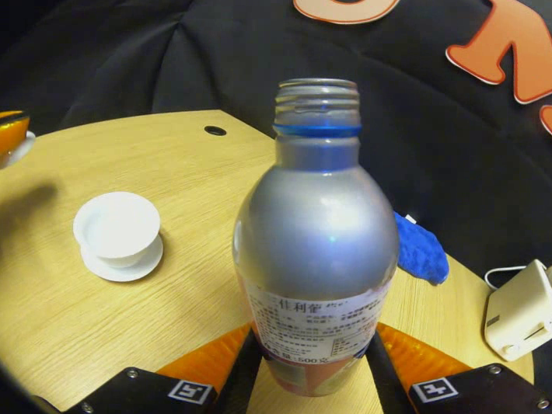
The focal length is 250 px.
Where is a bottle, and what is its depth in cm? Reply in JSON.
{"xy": [316, 229], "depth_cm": 7.2}
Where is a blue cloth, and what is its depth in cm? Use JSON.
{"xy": [423, 262], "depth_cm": 41.7}
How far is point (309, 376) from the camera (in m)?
0.107
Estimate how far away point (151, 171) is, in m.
0.347
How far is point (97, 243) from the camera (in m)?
0.173
